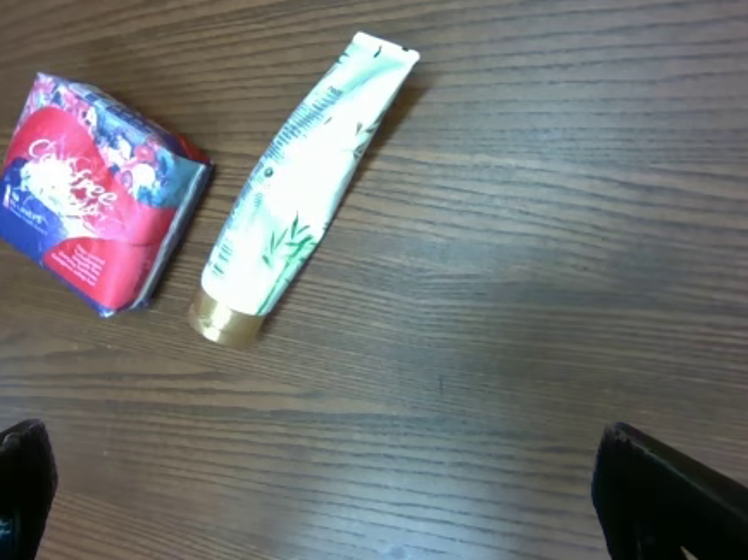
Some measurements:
After mirroring the image horizontally, which of the two has the larger x coordinate, the tube or the snack pack?

the snack pack

Of the two upright gridlines in a rule-of-thirds overlay, which one, right or left, is more distant from the snack pack?

right

